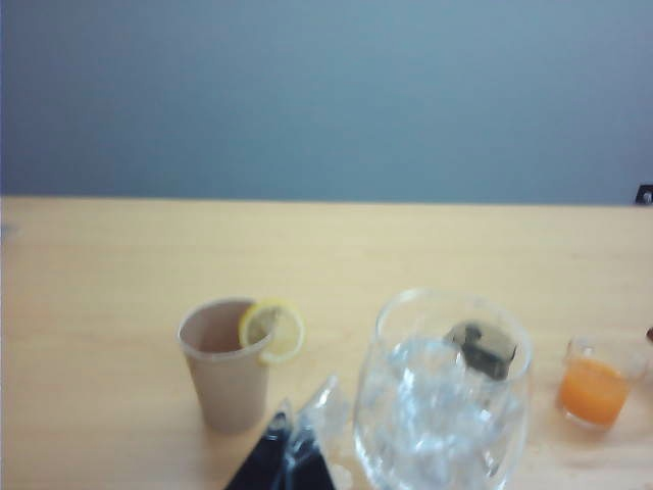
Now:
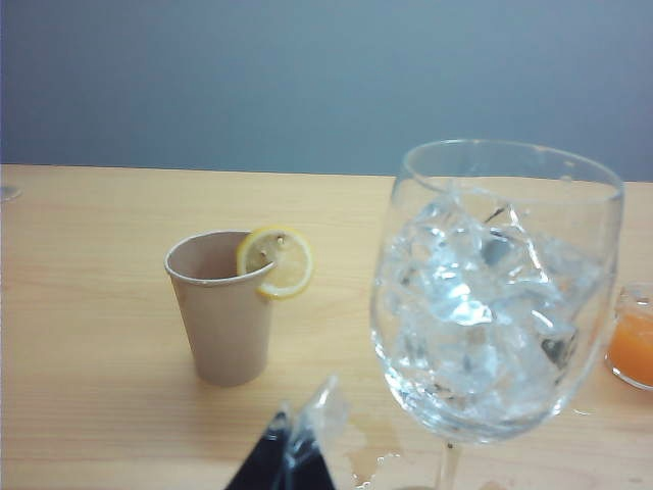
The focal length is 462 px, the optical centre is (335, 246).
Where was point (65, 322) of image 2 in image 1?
[81, 373]
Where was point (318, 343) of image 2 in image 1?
[309, 389]
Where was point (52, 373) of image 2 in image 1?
[76, 426]
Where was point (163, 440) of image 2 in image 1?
[179, 489]
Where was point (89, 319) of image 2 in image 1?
[102, 369]
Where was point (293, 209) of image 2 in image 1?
[282, 243]
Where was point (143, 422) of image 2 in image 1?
[160, 472]
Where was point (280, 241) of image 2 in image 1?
[275, 316]
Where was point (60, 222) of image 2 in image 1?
[64, 262]
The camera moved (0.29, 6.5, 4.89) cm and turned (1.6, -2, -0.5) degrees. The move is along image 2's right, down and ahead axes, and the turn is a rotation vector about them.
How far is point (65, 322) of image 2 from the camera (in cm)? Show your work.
Match in image 1: (81, 373)
Lens distortion: small
Without the rotation = (81, 373) rotated by (-1.6, 2, 0.5) degrees = (99, 382)
Disparity in y = 382 - 322 = 60 px
Pixels from centre = 382 - 246 = 136 px
Depth = (focal length * move down - pixels from centre * move ahead) / disparity = (462 * 6.5 - 136 * 4.89) / 60 = (3003 - 665.04) / 60 = 2337.96 / 60 = 39.0 cm
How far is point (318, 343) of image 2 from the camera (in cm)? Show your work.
Match in image 1: (309, 389)
Lens distortion: small
Without the rotation = (309, 389) rotated by (-1.6, 2, 0.5) degrees = (324, 403)
Disparity in y = 403 - 343 = 60 px
Pixels from centre = 403 - 246 = 157 px
Depth = (focal length * move down - pixels from centre * move ahead) / disparity = (462 * 6.5 - 157 * 4.89) / 60 = (3003 - 767.73) / 60 = 2235.27 / 60 = 37.3 cm
